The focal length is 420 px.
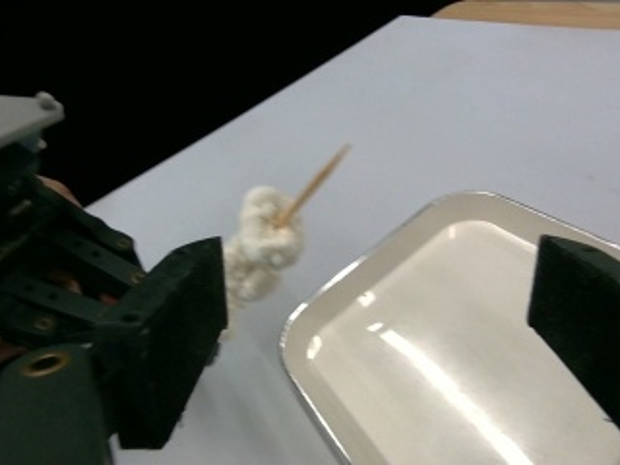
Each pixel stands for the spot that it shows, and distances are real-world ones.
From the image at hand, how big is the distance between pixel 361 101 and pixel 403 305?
265 millimetres

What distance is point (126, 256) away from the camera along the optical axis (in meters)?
0.214

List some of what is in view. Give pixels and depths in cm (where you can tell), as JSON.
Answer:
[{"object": "skewer", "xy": [318, 179]}, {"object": "tray", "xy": [338, 281], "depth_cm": 23.5}]

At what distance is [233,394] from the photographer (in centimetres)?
23.0

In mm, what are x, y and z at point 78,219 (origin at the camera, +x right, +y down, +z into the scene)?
(-111, -6, 210)

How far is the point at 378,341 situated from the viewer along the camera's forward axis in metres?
0.214

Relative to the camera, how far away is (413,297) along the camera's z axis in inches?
8.88

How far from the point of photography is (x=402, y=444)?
0.174 metres

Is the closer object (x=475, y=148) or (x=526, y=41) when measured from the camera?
(x=475, y=148)

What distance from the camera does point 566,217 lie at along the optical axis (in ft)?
0.736

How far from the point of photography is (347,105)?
0.430 metres

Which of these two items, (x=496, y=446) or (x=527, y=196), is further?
(x=527, y=196)

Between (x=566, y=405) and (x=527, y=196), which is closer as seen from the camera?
(x=566, y=405)

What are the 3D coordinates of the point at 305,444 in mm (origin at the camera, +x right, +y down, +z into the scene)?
(-2, 98, 194)

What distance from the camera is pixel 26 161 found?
0.176 m

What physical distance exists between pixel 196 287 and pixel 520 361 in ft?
0.508

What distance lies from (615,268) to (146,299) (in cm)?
8.6

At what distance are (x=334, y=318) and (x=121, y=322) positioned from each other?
7.04 inches
